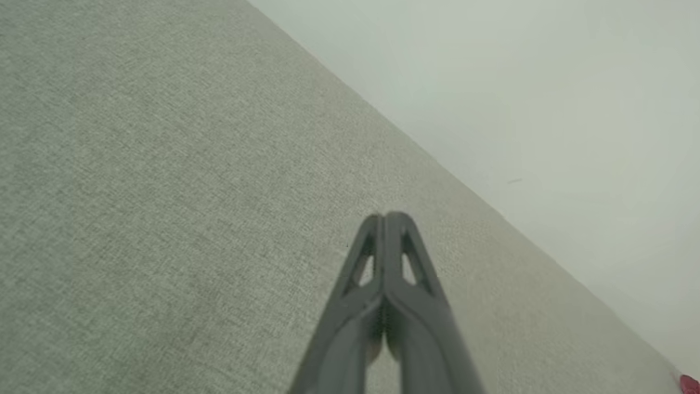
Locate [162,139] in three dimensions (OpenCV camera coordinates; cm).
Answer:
(-10.0, -3.0, 24.6)

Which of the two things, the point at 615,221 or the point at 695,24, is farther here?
the point at 615,221

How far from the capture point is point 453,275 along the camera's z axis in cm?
34.3

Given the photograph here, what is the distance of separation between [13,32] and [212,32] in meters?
0.161

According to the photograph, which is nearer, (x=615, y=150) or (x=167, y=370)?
(x=167, y=370)

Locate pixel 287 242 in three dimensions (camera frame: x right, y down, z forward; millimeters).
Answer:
(-34, 25, 251)

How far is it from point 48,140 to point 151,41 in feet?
0.425

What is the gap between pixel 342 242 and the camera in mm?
281

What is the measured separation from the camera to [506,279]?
1.339 feet

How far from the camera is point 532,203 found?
667 mm

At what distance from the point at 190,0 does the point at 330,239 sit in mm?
258

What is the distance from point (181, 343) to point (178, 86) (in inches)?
6.77

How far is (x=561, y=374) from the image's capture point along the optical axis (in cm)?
35.6

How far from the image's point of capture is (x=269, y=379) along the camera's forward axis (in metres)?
0.193

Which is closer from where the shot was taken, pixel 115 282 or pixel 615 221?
pixel 115 282

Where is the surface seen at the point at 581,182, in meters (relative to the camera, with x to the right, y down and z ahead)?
(0.342, -0.021, 0.643)

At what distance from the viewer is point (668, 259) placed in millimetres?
677

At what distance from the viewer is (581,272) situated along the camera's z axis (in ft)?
2.314

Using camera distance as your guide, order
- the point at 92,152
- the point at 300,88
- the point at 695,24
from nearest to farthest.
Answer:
1. the point at 92,152
2. the point at 300,88
3. the point at 695,24

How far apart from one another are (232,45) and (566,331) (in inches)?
16.00

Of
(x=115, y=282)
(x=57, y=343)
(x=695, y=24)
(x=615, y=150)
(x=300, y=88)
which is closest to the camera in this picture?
(x=57, y=343)

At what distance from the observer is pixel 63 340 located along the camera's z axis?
0.158m

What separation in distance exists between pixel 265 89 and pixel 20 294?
9.41 inches
